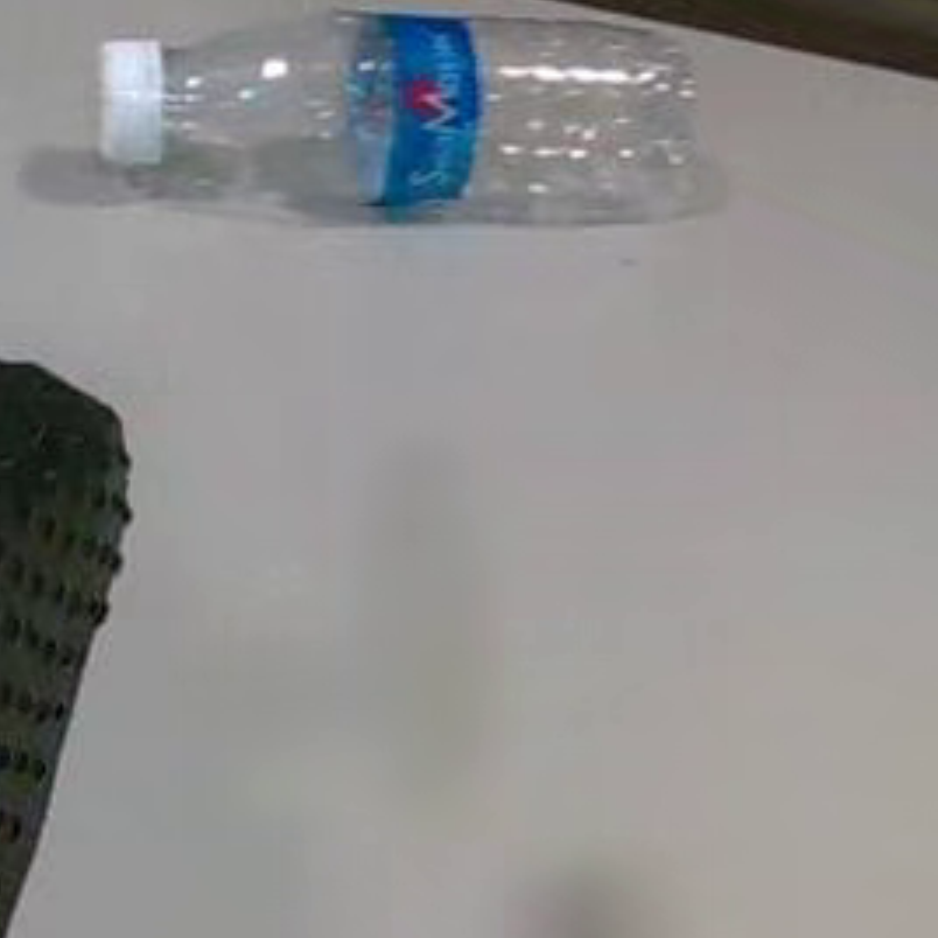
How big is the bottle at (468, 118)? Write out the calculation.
True size ≈ 15.7 cm
Endpoints: (101, 107), (692, 125)
Size in pixels = √((692 - 101)² + (125 - 107)²) = 591 px
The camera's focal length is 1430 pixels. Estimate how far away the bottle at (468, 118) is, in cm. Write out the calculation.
Distance = focal length · true size / size in pixels = 1430 · 15.7 / 591 = 38.0 cm
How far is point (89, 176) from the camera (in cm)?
36.0
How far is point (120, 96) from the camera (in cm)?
33.6
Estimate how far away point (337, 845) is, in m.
0.21
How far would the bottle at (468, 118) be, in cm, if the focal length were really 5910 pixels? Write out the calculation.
Distance = focal length · true size / size in pixels = 5910 · 15.7 / 591 = 157.0 cm
